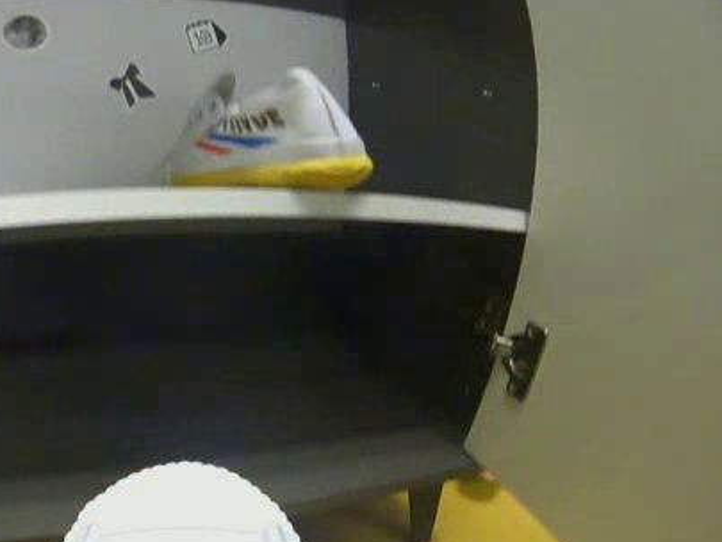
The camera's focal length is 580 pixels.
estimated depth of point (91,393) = 39.0 centimeters
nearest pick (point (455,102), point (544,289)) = Point (544,289)
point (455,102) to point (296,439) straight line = 33.9 centimeters
